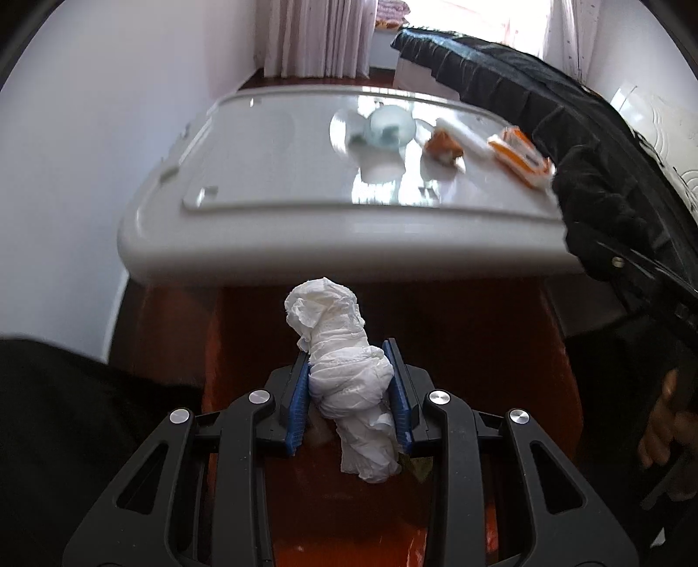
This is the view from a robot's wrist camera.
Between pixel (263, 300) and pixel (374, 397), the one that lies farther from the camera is pixel (263, 300).
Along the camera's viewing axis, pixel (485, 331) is 34.8 centimeters out.
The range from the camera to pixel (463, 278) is 22.7 centimeters.
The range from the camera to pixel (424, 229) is 22.9 centimeters.
